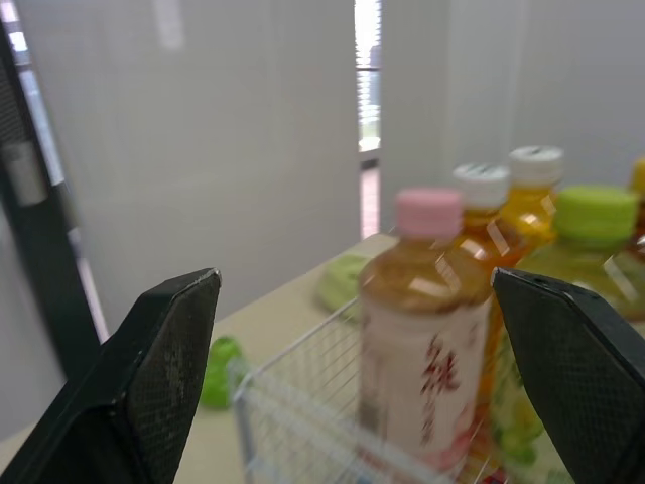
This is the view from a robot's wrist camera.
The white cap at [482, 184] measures 28 mm across.
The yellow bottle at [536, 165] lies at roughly 237 mm from the camera.
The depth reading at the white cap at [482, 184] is 208 mm.
